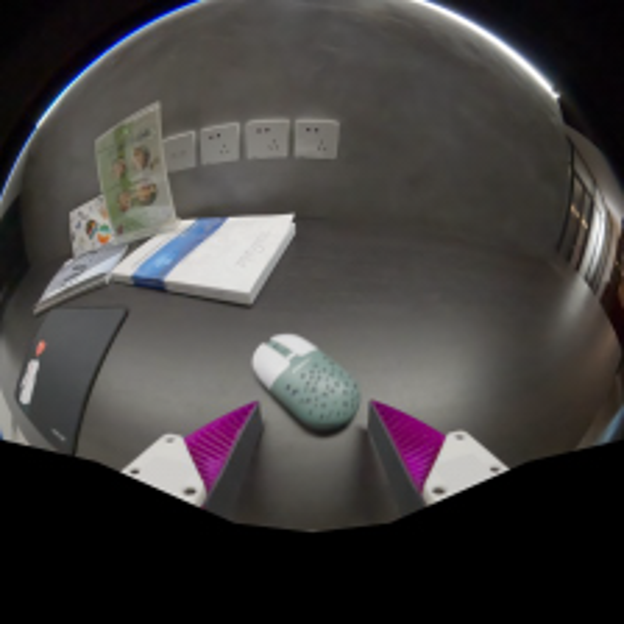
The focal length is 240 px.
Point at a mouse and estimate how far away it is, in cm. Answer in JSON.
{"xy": [316, 388], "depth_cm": 19.1}
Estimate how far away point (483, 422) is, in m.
0.183
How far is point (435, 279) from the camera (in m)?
0.375
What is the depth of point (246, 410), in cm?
15.0
